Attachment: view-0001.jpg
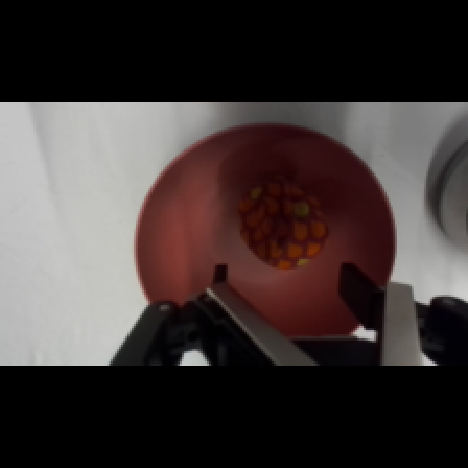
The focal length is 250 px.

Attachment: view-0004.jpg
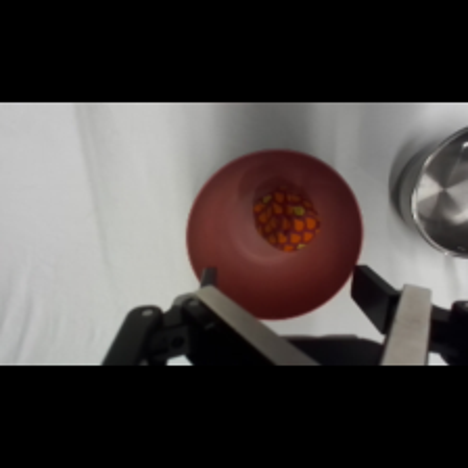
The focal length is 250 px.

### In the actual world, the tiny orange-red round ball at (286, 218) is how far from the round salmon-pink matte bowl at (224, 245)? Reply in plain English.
About 0.081 m apart.

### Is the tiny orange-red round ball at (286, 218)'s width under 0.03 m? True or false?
false

